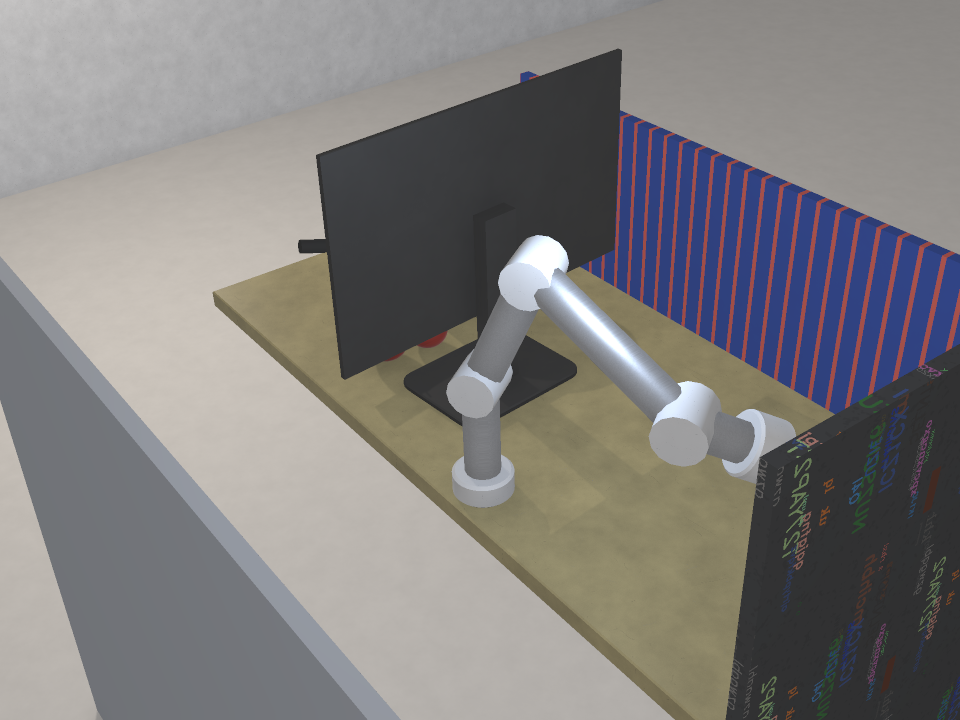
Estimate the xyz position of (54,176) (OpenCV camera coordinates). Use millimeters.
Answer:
(-1528, -659, 4246)

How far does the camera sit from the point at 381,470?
9.299 ft

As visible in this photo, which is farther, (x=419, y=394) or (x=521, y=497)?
(x=419, y=394)

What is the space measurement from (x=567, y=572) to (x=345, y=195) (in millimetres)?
523

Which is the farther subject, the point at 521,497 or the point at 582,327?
the point at 521,497

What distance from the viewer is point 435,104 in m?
4.772

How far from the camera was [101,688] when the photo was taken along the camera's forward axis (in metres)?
2.092

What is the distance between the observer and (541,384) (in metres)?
1.717

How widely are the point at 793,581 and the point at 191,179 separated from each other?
11.607 feet

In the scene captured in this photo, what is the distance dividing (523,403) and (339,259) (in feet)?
1.244

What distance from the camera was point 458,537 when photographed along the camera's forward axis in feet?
8.628

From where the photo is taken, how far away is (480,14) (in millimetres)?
5148

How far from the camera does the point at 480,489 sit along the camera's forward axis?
4.888ft

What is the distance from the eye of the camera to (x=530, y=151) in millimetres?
1604

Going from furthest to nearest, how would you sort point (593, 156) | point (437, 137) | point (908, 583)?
point (593, 156)
point (437, 137)
point (908, 583)

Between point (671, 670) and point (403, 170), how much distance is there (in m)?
0.672

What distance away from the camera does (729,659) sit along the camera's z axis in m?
1.289

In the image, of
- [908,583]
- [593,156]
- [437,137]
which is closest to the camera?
[908,583]

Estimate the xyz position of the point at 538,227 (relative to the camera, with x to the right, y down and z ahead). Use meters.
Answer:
(0.083, -0.188, 1.678)

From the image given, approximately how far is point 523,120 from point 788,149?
2.972m

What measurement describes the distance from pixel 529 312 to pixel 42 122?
10.841 feet

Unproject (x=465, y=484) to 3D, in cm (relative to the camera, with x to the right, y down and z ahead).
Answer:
(-1.8, 15.8, 149.6)

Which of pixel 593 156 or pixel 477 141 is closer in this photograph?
pixel 477 141
